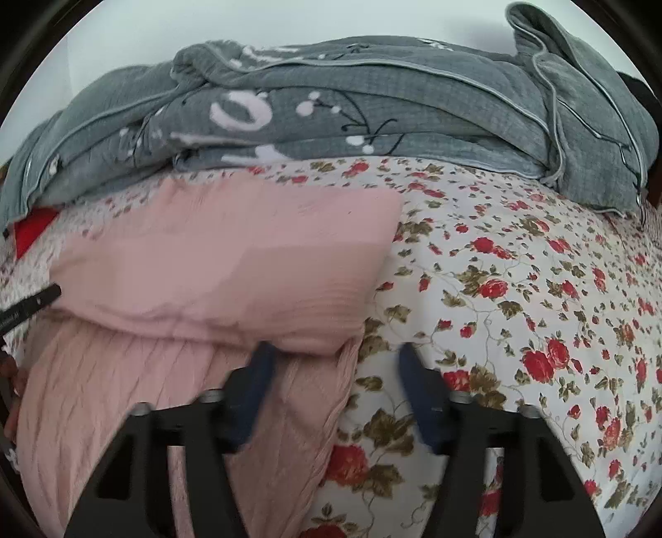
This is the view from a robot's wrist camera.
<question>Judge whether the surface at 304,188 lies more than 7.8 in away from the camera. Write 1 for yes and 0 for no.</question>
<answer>1</answer>
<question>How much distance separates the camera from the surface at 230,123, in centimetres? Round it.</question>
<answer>28 cm</answer>
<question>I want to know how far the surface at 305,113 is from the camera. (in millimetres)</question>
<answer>277 mm</answer>
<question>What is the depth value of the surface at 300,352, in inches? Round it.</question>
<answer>5 in</answer>
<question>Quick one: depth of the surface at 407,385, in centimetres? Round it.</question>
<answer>9 cm</answer>
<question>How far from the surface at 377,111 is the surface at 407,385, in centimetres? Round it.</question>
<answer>31 cm</answer>
